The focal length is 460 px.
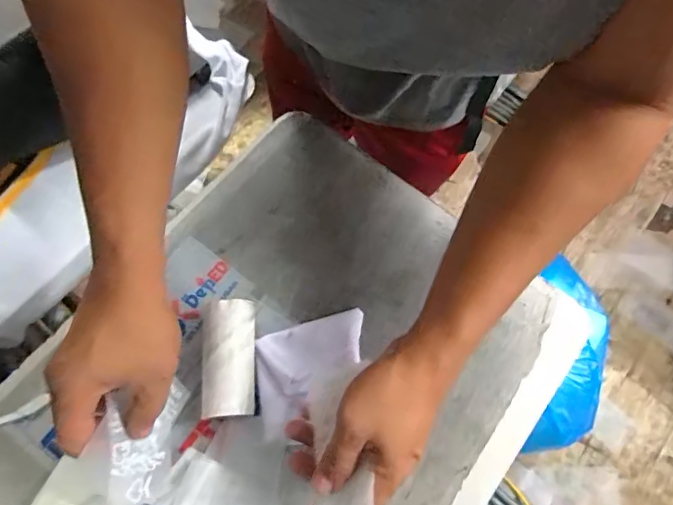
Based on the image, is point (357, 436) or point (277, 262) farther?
point (277, 262)

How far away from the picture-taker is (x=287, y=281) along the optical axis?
1.539 ft

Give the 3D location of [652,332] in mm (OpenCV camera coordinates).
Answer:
(886, 224, 1248)

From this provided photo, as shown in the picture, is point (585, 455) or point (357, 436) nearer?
point (357, 436)

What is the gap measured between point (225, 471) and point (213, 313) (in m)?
0.14

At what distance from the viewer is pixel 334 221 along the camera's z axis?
0.49m

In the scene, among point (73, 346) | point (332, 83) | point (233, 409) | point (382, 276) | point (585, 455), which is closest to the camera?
point (73, 346)

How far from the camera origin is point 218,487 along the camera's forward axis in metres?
0.40

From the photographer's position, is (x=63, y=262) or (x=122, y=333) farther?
(x=63, y=262)

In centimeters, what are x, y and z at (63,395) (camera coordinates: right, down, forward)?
(-17.8, 9.3, 31.4)

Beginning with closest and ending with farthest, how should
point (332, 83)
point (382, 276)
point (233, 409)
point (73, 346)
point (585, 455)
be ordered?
point (73, 346), point (233, 409), point (382, 276), point (332, 83), point (585, 455)

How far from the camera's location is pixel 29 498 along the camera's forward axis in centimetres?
41.1

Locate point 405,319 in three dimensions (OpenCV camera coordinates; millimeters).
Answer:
(67, 64, 445)

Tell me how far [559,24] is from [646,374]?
126.8 cm

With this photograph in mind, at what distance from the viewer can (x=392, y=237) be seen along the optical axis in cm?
48.5

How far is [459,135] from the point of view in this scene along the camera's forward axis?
580 mm

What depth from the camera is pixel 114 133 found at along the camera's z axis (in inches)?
11.80

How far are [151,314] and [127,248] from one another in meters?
0.05

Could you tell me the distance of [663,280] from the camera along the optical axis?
129.1cm

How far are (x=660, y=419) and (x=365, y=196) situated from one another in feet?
3.87

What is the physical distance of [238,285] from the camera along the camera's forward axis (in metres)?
0.47

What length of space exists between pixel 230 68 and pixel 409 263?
12.61 inches

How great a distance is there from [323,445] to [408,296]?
163 mm
